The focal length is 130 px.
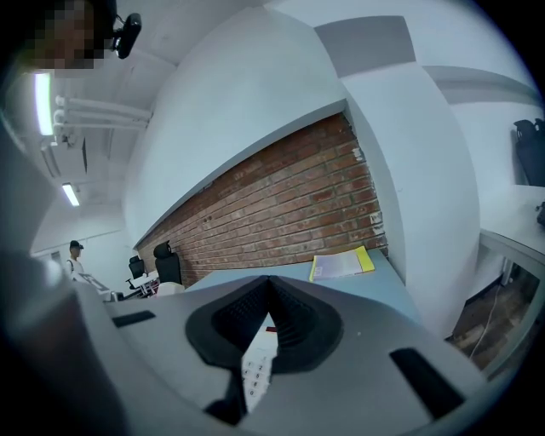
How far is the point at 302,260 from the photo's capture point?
691 mm

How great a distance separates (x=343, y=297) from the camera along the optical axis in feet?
0.197

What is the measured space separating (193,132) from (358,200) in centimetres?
107.8

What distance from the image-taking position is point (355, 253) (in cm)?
52.4

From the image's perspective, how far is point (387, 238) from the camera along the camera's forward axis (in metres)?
0.467

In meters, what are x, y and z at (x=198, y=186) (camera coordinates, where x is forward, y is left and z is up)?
(0.830, 0.508, 0.194)

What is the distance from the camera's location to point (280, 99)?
45.9 centimetres

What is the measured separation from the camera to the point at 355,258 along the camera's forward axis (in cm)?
48.9

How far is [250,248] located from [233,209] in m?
0.285

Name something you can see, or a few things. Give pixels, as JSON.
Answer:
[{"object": "keypad", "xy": [255, 368]}]

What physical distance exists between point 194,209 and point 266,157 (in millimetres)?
788

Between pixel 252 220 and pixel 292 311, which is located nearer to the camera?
pixel 292 311

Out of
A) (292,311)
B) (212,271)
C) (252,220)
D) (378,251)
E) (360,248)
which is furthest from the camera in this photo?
(212,271)

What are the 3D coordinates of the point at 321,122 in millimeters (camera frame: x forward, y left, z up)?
(527, -249, 452)

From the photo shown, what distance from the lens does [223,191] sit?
85.3cm

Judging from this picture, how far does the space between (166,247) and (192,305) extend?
1.592 metres

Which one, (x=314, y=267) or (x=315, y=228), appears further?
(x=315, y=228)

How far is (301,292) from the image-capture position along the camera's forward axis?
0.072m
